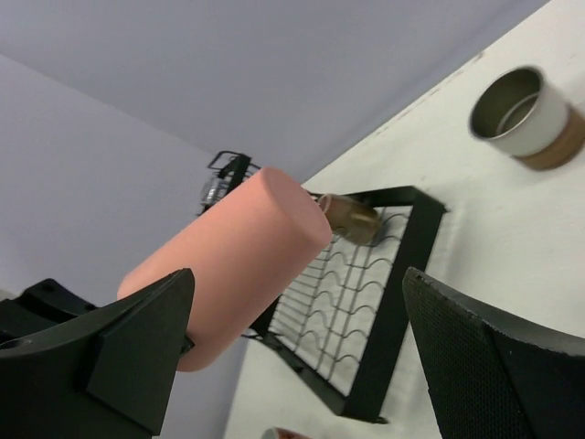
**Question:** If a cloth is pulled across the picture starting from the right edge, which gets covered first: the brown cup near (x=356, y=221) or the salmon-pink tumbler?
**Answer:** the brown cup

**Question:** In a depth map coloured red for near and blue for far, would the brown cup be bluer than the salmon-pink tumbler?
**Answer:** yes

**Question:** To swap the places of the salmon-pink tumbler and the brown cup, which way in the image must the salmon-pink tumbler move, right or left?
**Answer:** right

**Question:** Would a camera move just long enough to touch the salmon-pink tumbler be too short to touch the brown cup?
**Answer:** yes

